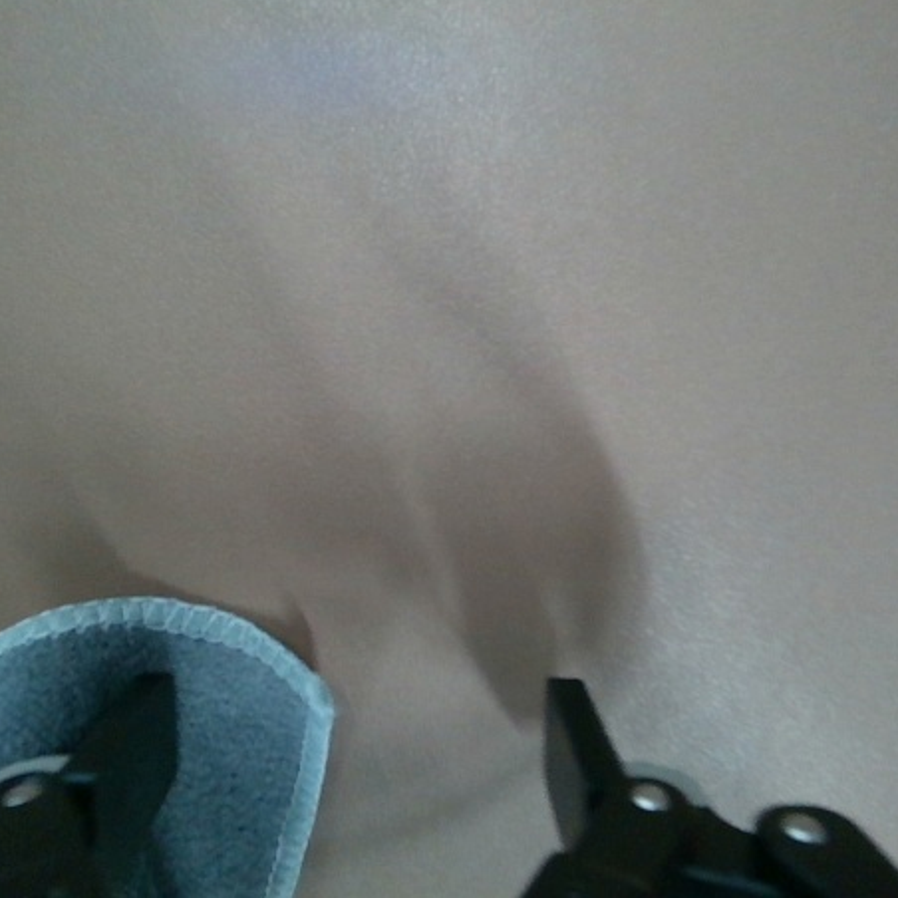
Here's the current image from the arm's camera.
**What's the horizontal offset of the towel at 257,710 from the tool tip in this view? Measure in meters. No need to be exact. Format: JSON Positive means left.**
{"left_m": 0.02}

